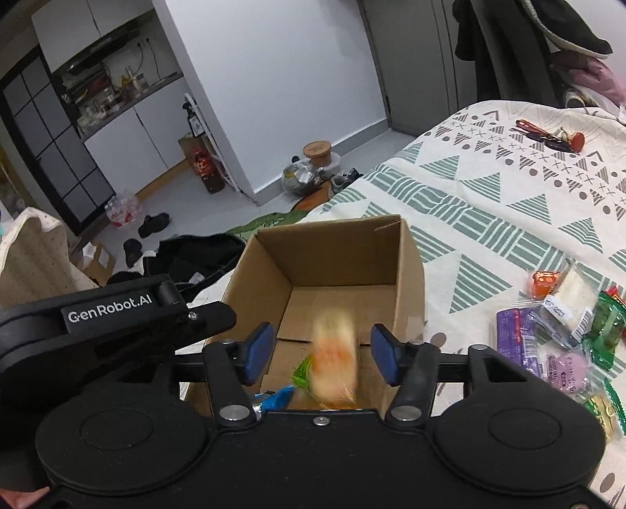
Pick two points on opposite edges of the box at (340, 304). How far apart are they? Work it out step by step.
True size ≈ 17.3 cm
Edge pixels: (229, 282), (424, 321)
Apparent size = sqrt((424 - 229)^2 + (321 - 282)^2) = 199 px
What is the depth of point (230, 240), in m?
1.056
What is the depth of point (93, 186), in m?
2.102
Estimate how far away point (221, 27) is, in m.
0.853
